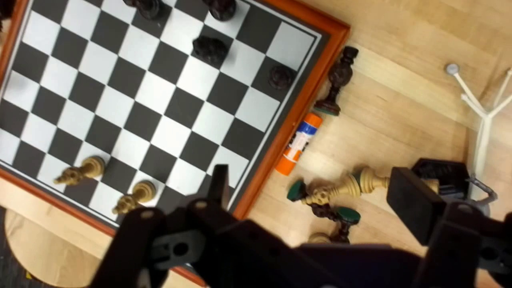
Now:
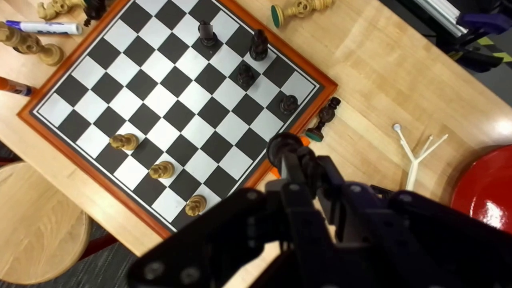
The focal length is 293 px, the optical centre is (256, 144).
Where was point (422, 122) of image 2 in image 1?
[493, 50]
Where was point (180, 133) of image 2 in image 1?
[149, 142]
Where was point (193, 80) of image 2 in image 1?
[146, 70]
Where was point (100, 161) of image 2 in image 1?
[69, 194]
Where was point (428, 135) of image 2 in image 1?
[504, 69]
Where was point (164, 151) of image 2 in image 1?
[137, 169]
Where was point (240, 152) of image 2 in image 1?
[230, 152]
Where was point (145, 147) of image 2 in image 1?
[114, 168]
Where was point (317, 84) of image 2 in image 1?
[318, 34]
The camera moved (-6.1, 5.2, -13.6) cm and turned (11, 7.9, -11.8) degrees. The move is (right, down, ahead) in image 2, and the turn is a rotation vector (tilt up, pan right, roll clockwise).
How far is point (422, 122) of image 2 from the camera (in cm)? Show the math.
Same point in image 1: (493, 50)
Lens distortion: small
Without the rotation = (493, 50) rotated by (-11, -7.9, 11.8) degrees = (435, 155)
Parallax in y = 155 - 122 = 33 px
Pixels from centre = 155 - 144 = 11 px
Depth = (focal length * move down - pixels from centre * move ahead) / parallax = (293 * 5.2 - 11 * (-13.6)) / 33 = (1523.6 - (-149.6)) / 33 = 1673.2 / 33 = 50.7 cm
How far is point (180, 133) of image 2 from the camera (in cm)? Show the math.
Same point in image 1: (149, 142)
Lens distortion: small
Without the rotation = (149, 142) rotated by (-11, -7.9, 11.8) degrees = (96, 172)
Parallax in x = 96 - 180 = -84 px
Pixels from centre = 96 - 256 = -160 px
Depth = (focal length * move right - pixels from centre * move ahead) / parallax = (293 * (-6.1) - (-160) * (-13.6)) / (-84) = (-1787.3 - 2176) / (-84) = -3963.3 / (-84) = 47.2 cm
